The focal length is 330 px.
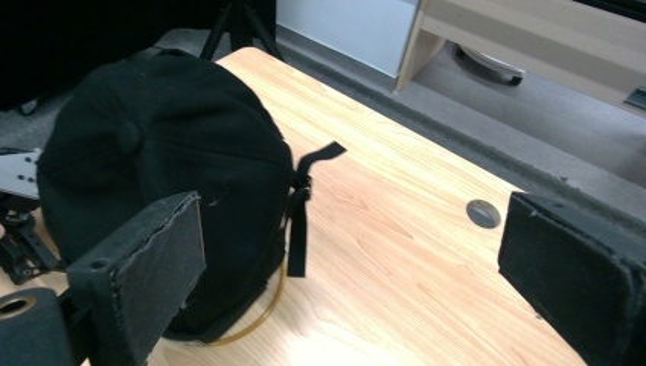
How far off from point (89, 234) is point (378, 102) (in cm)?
153.1

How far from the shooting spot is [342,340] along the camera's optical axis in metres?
0.352

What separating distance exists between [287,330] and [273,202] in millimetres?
200

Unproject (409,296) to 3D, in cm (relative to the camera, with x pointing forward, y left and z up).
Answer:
(38.8, -10.2, -13.4)

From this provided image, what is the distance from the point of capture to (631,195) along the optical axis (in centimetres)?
133.9

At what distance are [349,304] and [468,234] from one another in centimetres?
19.5

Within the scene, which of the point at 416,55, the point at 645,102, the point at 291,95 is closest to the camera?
the point at 291,95

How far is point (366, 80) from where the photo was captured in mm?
1692

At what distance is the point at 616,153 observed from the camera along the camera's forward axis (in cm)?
150.0

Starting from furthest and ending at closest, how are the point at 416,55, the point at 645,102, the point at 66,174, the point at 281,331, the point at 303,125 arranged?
1. the point at 416,55
2. the point at 645,102
3. the point at 303,125
4. the point at 281,331
5. the point at 66,174

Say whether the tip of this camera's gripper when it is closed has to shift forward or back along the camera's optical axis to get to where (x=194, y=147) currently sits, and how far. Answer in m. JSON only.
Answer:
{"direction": "forward", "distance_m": 0.072}

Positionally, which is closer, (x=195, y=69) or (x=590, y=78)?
(x=195, y=69)

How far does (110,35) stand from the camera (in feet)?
4.634

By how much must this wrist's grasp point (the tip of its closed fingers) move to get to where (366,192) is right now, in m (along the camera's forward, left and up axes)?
(0.366, -0.055, -0.008)

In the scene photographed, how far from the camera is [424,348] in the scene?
1.162 feet

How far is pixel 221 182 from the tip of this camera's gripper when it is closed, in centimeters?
10.5

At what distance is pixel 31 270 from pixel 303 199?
27.6 centimetres

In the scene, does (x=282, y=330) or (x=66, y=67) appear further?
(x=66, y=67)

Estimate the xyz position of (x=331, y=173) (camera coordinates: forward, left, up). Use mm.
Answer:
(497, -13, 14)

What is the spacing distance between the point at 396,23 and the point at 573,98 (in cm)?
109.4

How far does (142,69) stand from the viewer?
18.8 centimetres

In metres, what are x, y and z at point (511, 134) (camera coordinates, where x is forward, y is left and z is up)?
(1.520, -0.871, 0.220)

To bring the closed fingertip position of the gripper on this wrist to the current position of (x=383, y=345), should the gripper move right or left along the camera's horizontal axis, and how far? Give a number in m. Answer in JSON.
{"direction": "right", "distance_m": 0.056}

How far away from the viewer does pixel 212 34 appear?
1.491 m

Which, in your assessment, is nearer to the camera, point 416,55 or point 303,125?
point 303,125

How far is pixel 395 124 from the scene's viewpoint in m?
0.580

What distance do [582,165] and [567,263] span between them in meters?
1.738
